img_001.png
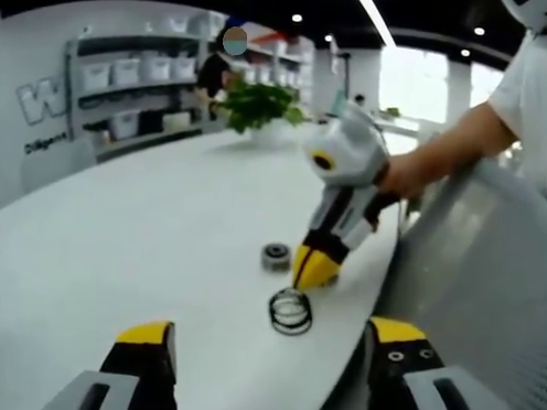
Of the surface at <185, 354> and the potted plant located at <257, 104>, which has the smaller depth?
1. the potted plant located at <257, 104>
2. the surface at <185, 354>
2. the surface at <185, 354>
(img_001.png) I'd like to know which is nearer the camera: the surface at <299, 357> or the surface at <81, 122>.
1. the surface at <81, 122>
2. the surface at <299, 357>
2. the surface at <299, 357>
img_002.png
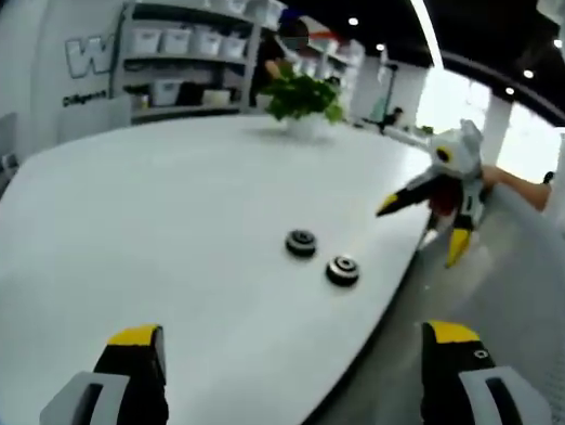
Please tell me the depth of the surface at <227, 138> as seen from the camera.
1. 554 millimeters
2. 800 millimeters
2. 800 millimeters
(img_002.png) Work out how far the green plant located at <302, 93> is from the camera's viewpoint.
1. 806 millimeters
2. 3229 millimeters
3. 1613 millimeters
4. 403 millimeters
1. 806 millimeters
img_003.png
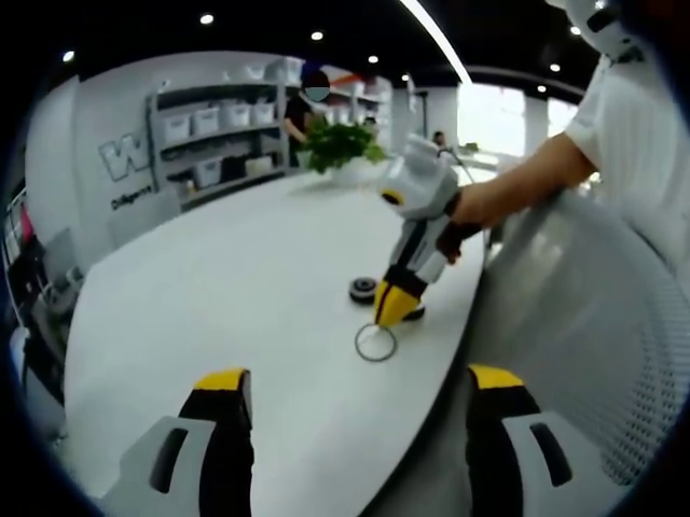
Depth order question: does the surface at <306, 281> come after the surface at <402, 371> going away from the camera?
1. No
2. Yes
2. Yes
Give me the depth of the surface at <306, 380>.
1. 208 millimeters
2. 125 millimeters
1. 208 millimeters
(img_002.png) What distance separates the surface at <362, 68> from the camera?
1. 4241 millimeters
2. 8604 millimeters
1. 4241 millimeters
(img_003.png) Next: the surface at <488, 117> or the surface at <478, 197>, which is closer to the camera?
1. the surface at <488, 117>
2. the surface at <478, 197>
2. the surface at <478, 197>
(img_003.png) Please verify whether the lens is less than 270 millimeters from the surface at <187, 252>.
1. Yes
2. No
2. No
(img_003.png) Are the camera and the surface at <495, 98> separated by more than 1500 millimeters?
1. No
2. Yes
2. Yes
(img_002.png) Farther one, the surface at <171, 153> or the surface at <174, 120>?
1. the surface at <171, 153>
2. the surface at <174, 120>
2. the surface at <174, 120>
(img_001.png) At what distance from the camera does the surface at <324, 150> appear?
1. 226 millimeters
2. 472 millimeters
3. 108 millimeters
1. 226 millimeters
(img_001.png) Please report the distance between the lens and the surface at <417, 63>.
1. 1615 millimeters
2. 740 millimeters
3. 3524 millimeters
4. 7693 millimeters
3. 3524 millimeters
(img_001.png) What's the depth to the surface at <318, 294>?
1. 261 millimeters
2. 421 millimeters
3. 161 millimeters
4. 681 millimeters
1. 261 millimeters
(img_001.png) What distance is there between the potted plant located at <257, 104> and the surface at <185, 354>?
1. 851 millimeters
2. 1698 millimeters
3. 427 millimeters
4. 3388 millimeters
1. 851 millimeters
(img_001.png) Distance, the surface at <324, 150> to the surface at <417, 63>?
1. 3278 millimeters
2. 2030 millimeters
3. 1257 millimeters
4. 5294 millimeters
4. 5294 millimeters
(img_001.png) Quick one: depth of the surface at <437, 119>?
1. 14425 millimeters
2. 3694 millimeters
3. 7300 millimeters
2. 3694 millimeters
